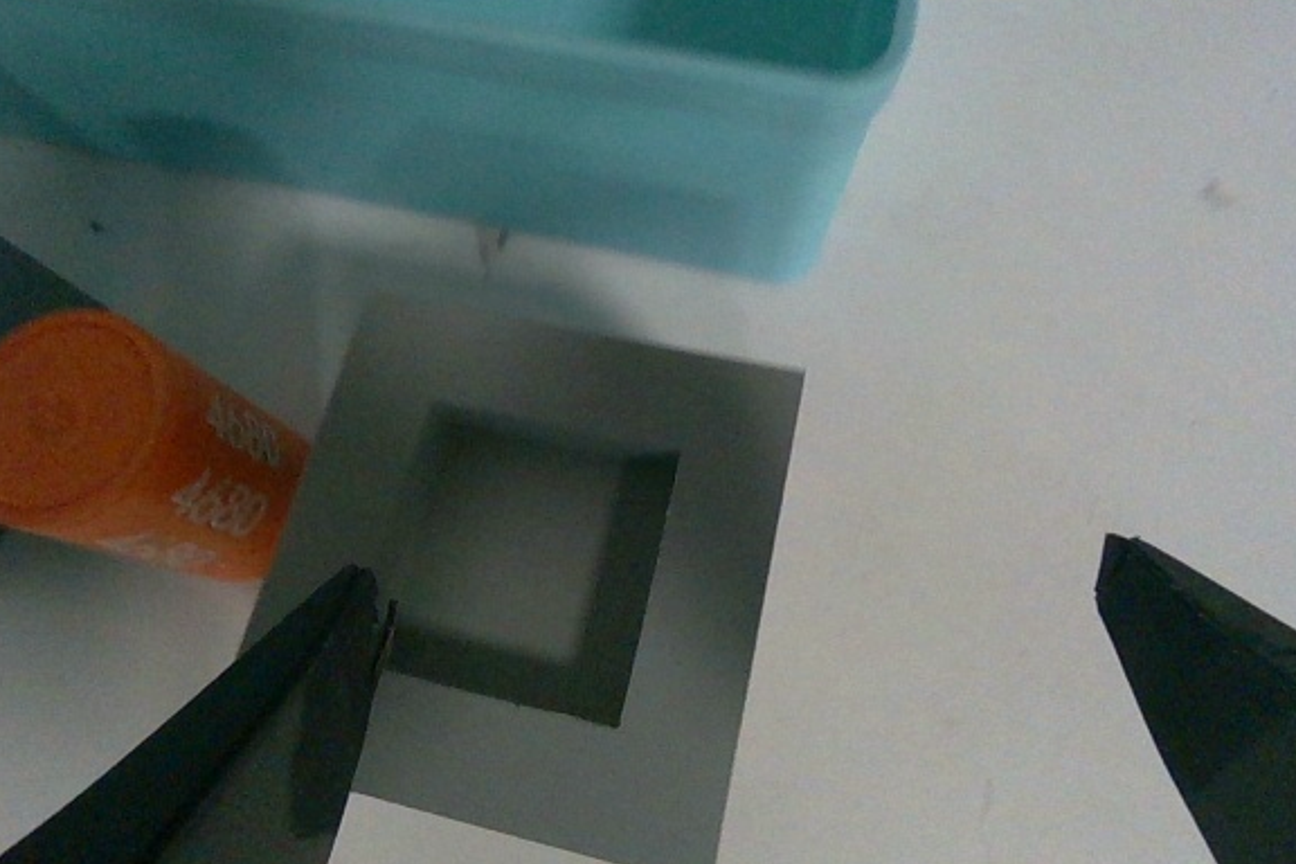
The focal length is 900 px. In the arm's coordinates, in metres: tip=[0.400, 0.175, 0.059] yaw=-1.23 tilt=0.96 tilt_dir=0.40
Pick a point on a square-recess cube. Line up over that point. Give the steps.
Square-recess cube: at (709, 498)
Where the gripper would land: (702, 640)
Gap right in the picture ≈ 0.002 m
Gap up in the picture ≈ 0.024 m
Picture right, in the arm's axes = (cos(yaw), sin(yaw)) = (cos(-1.23), sin(-1.23)) = (0.334, -0.942)
Picture up, in the arm's axes = (-sin(yaw), cos(yaw)) = (0.942, 0.334)
Move = gap right × picture right + gap up × picture up = 0.002 × (0.334, -0.942) + 0.024 × (0.942, 0.334) = (0.023, 0.006) m
Target = tip + move = (0.400, 0.175) + (0.023, 0.006) = (0.423, 0.181) m
Distance to move = √(0.023² + 0.006²) = 0.024 m
Lined up to begin with (within 0.02 m)? 0.024 ≥ 0.02, so no
